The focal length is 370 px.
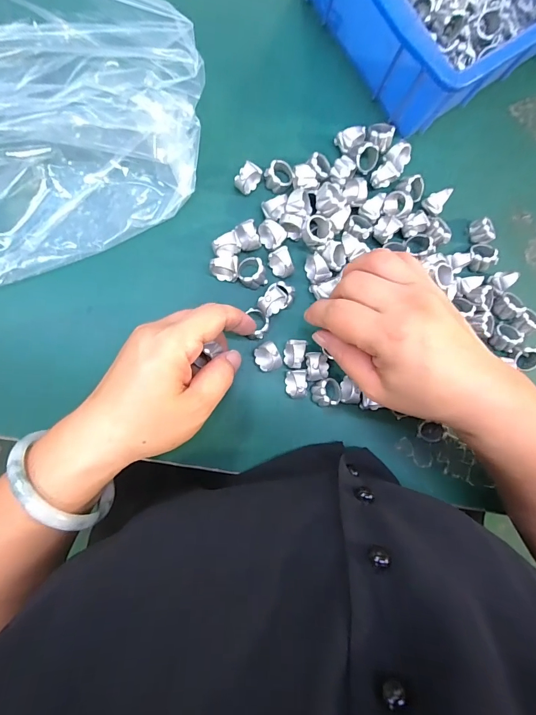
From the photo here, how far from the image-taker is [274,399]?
0.284 meters

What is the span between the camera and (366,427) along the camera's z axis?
29.4 centimetres

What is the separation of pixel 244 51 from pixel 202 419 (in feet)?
0.994

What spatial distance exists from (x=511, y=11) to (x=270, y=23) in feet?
0.678

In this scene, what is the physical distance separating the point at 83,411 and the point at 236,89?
0.907ft

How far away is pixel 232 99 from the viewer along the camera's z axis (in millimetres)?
297

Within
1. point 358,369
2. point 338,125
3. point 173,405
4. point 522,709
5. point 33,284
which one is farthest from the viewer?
point 338,125

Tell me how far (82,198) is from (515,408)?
323 mm

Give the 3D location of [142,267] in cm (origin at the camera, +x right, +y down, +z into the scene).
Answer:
(-9.6, -6.8, 27.9)

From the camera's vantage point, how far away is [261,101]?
302 millimetres

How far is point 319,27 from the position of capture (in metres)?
0.307

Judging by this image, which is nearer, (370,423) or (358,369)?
(358,369)

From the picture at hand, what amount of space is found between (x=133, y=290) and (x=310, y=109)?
20.9cm

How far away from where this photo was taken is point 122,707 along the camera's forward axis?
0.434 feet

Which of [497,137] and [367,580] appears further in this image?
[497,137]

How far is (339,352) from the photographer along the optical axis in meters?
0.242

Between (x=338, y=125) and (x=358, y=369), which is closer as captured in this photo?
(x=358, y=369)

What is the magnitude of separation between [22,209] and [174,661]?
290mm

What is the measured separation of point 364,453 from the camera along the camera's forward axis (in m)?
0.281

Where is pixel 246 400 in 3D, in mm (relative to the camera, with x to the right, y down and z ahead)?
(-17, 33, 282)

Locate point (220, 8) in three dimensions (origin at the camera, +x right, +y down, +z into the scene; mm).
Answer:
(-40, -289, 304)

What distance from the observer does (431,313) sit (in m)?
0.204

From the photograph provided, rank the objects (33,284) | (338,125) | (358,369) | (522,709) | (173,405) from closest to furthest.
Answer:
(522,709)
(173,405)
(358,369)
(33,284)
(338,125)
